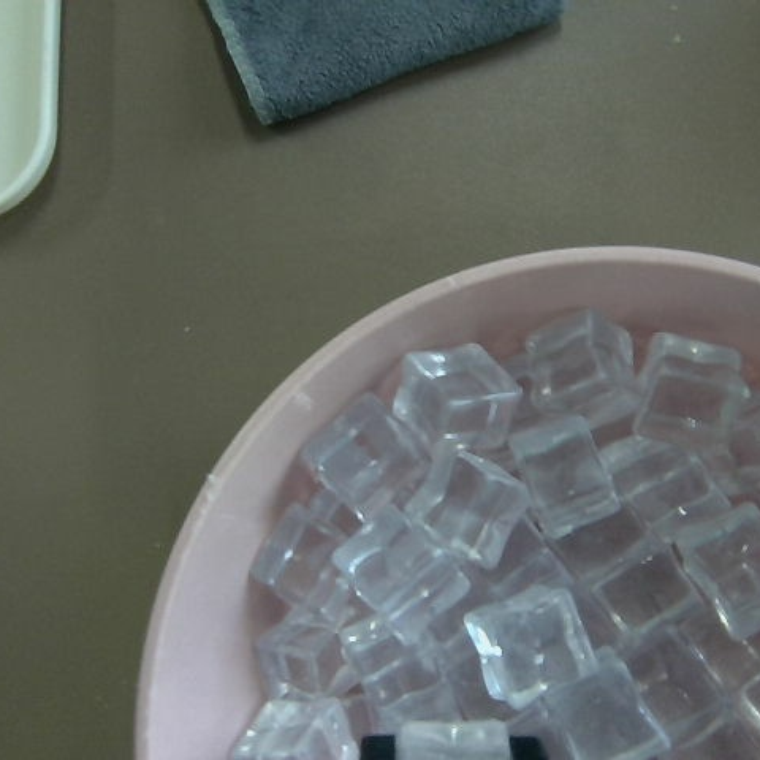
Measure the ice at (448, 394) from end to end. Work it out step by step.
Actual size ≈ 3.1 cm
Edge pixels: (396, 393), (520, 397)
Size in pixels = √((520 − 396)² + (397 − 393)²) = 124 px
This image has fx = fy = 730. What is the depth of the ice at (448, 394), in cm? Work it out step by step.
Depth = focal length × actual size / size in pixels = 730 × 3.1 / 124 = 18.2 cm
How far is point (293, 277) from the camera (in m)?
0.267
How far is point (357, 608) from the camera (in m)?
0.187
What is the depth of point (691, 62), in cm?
27.1
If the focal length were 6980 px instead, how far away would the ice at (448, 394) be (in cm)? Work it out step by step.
Depth = focal length × actual size / size in pixels = 6980 × 3.1 / 124 = 174.5 cm
